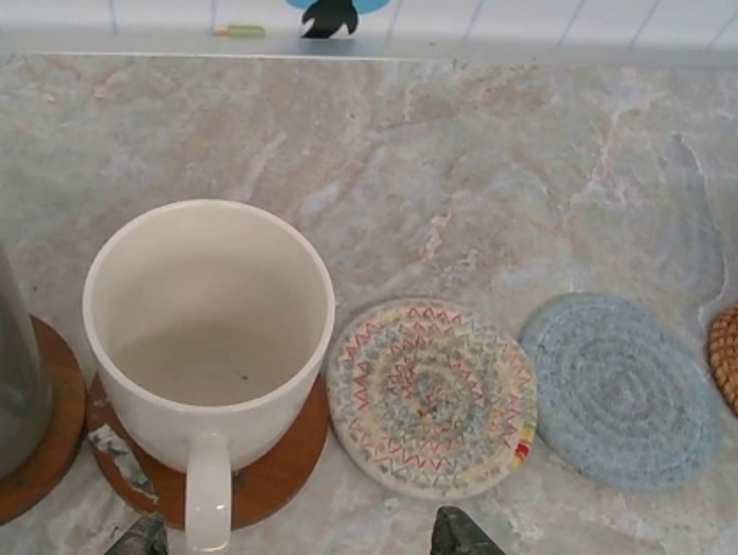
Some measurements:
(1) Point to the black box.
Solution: I can't answer that: there isn't a black box in the photo.
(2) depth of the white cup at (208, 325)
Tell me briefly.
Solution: From the lens, the white cup at (208, 325) is about 29.0 cm away.
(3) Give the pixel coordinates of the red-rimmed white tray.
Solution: I can't find the red-rimmed white tray in this picture.
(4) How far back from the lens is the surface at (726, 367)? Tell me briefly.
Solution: From the viewpoint of this photo, the surface at (726, 367) is 38.8 cm away.
